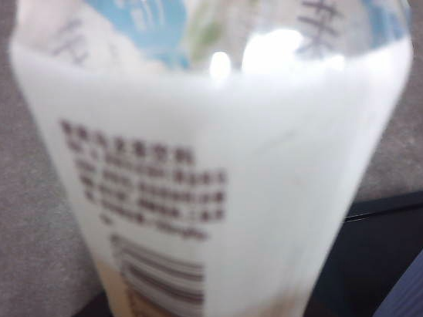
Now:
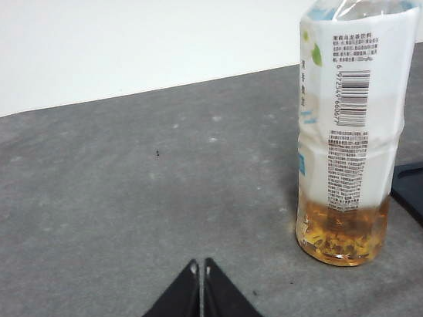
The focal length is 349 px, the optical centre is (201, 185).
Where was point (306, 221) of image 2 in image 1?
out of view
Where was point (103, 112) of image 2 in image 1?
out of view
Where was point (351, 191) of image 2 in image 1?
out of view
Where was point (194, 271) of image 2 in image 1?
on the gripper
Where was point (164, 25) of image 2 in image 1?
out of view
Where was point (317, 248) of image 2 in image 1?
out of view
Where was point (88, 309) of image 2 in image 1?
out of view
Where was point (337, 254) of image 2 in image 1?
out of view
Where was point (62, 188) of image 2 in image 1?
out of view
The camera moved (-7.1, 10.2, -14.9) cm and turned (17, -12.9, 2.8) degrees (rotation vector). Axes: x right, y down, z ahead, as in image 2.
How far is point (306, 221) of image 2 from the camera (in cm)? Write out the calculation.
In image 1: out of view, so can't triangulate
Estimated depth ≈ 26.5 cm
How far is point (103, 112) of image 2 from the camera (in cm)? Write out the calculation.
In image 1: out of view, so can't triangulate
Estimated depth ≈ 61.6 cm
